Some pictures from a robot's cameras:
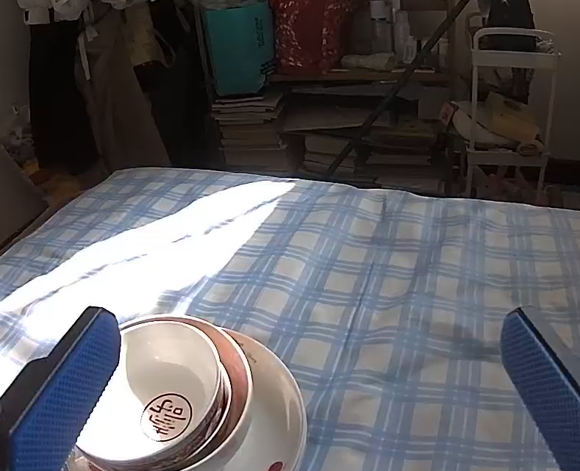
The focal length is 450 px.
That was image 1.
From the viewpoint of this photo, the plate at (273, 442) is 320 mm away.
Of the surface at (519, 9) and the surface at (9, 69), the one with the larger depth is the surface at (9, 69).
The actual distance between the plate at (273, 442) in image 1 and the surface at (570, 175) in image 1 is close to 1409 mm.
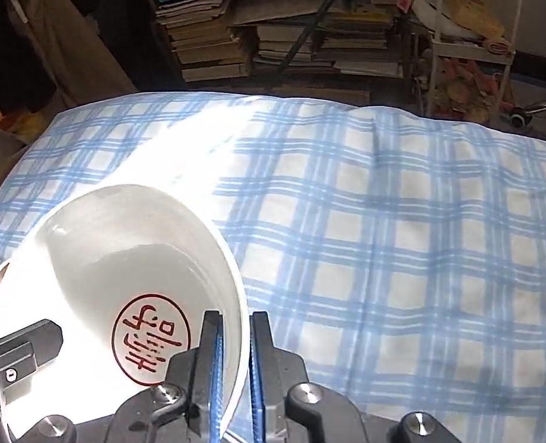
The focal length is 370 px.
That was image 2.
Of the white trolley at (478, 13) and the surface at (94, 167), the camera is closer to the surface at (94, 167).
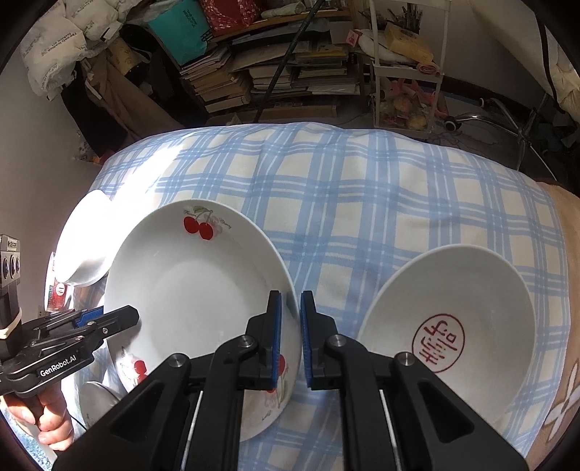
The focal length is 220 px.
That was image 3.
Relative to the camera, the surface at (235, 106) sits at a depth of 796 mm.
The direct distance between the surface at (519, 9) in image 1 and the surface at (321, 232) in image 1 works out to 657 mm.
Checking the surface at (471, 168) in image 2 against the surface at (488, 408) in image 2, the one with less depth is the surface at (488, 408) in image 2.
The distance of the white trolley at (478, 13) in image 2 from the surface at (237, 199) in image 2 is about 675 mm.
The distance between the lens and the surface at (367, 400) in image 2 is 216 mm.
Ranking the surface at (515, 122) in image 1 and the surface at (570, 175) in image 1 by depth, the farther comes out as the surface at (570, 175) in image 1.
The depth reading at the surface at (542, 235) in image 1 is 484 mm.
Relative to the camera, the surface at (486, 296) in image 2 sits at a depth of 240 mm.
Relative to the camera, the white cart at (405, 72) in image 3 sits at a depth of 395 mm.
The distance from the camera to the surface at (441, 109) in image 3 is 632 mm.
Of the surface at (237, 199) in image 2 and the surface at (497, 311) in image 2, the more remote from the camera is the surface at (237, 199) in image 2.
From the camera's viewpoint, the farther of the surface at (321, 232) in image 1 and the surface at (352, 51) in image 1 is the surface at (352, 51) in image 1.
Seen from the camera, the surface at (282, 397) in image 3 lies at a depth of 106 mm.
